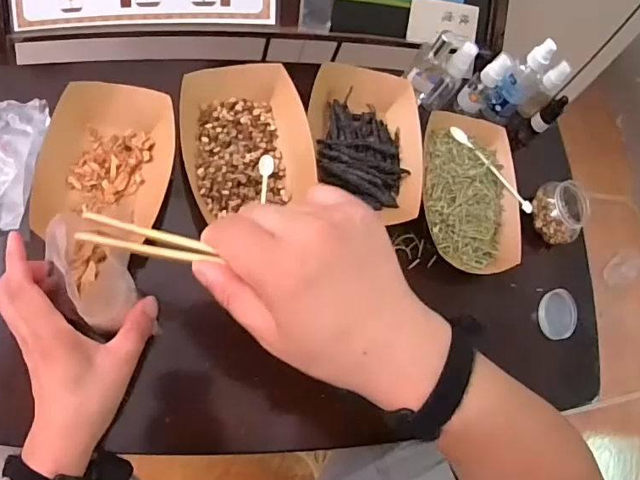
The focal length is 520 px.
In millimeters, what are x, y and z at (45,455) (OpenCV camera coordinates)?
(-189, 164, 321)

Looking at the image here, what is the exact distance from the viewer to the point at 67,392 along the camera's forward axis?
0.332 m

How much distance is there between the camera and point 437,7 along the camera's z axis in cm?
57.2

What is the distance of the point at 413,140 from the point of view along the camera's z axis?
529 millimetres

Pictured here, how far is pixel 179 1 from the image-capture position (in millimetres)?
507

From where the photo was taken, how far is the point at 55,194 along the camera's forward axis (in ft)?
1.401

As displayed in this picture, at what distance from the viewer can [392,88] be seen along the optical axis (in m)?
0.543

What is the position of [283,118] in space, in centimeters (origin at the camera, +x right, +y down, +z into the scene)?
(-3.3, -11.8, 50.1)

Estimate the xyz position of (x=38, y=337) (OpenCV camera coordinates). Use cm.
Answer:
(-20.0, 7.4, 33.3)

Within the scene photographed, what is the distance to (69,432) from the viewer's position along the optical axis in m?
0.329

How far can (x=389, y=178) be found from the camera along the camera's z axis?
1.695ft

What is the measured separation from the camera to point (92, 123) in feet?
1.521
